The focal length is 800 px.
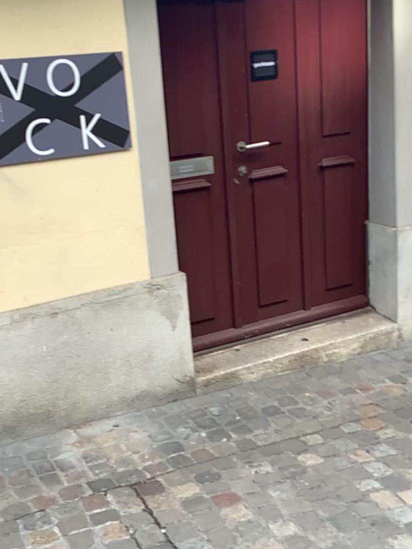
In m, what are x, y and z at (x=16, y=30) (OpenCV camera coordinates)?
(-0.70, -0.90, 2.94)

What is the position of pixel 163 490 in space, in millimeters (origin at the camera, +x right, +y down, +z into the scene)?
(-151, 770, 2863)

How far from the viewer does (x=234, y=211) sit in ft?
12.6

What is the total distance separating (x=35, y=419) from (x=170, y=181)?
47.1 inches

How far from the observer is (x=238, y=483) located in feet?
9.54

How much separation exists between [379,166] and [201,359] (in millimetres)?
1297

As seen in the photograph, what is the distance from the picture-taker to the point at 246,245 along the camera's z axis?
392cm

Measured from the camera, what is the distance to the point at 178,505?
2.77m

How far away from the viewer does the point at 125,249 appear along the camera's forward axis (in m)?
3.35

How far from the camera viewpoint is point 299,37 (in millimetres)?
3793

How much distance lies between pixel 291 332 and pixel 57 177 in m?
1.55

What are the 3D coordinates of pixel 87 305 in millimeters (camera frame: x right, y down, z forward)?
(-488, 130, 3308)

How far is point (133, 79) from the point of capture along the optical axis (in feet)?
10.5

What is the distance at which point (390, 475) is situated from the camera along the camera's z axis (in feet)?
9.62

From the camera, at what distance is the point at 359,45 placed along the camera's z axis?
390 centimetres
